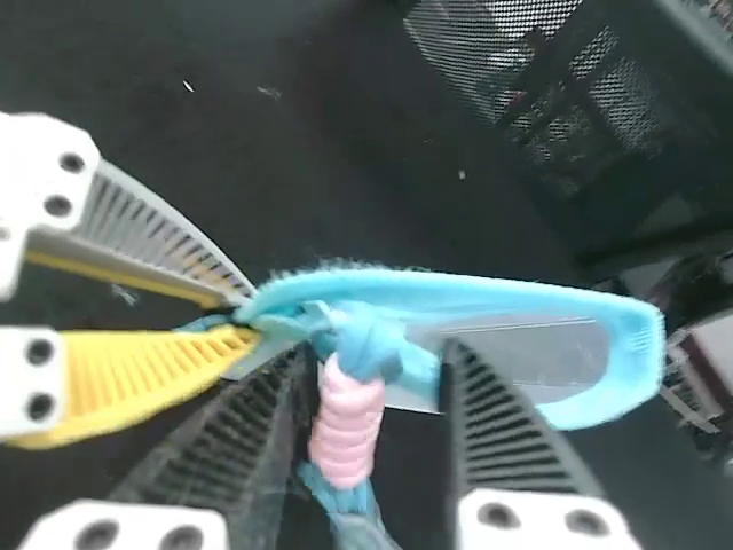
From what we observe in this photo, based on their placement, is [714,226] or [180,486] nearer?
[180,486]

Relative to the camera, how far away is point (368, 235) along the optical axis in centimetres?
38.7

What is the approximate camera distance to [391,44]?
49.3 cm

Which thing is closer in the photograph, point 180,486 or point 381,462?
point 180,486

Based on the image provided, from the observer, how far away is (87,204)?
0.129 m

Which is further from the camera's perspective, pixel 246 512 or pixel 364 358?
pixel 364 358

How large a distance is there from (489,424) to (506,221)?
0.379 meters

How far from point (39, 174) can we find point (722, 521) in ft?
1.692

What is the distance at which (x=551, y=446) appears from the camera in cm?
9.2

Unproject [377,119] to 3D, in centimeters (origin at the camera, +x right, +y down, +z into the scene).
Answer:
(1.4, -12.8, 44.4)

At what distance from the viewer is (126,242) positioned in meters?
0.138

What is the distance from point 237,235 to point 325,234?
0.063 metres

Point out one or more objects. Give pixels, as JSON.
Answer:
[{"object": "grey window panel", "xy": [522, 343]}]

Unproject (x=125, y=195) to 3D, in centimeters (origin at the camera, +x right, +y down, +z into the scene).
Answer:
(-6.0, -1.9, 13.3)

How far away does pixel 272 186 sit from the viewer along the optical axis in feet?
1.220

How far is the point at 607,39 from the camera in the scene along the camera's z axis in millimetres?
437

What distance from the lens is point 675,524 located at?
0.390m

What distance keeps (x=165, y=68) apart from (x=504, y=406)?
0.366m
